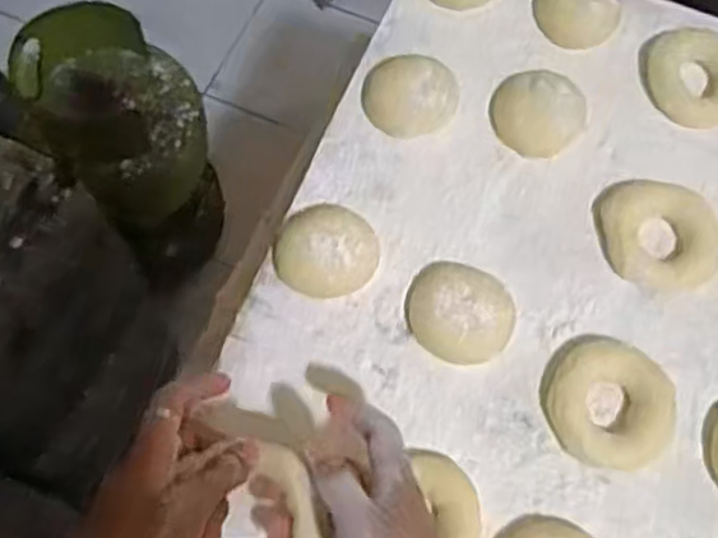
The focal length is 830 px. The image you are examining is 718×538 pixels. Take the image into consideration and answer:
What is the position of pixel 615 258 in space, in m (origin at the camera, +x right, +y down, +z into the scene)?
(0.167, -0.007, 0.539)

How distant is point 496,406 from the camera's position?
0.511 metres

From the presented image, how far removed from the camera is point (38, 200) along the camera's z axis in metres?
0.854

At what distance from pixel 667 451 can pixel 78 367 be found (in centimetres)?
72.0

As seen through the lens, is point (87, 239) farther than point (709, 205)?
Yes

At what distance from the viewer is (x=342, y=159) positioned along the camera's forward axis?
1.851 ft

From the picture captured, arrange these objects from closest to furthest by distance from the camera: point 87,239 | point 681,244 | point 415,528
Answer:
point 415,528
point 681,244
point 87,239

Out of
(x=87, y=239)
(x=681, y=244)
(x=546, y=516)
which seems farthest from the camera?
(x=87, y=239)

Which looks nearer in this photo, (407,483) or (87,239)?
(407,483)

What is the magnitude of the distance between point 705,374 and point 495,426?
5.42 inches

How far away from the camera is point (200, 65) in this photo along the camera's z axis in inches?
65.42

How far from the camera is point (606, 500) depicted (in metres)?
0.488

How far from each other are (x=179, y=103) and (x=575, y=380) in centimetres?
71.4

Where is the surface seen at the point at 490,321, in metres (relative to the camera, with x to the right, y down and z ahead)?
(0.080, 0.032, 0.508)

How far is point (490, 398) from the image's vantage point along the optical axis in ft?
1.679

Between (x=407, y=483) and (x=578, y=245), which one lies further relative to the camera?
(x=578, y=245)

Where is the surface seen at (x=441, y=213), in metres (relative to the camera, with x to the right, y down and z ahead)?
(0.055, -0.037, 0.549)

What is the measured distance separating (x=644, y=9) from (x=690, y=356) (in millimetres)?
259

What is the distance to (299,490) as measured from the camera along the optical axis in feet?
1.394

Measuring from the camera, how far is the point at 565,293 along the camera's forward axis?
533mm

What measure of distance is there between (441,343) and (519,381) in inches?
2.17

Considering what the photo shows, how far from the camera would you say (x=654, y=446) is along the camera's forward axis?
495mm

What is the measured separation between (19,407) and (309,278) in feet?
1.790
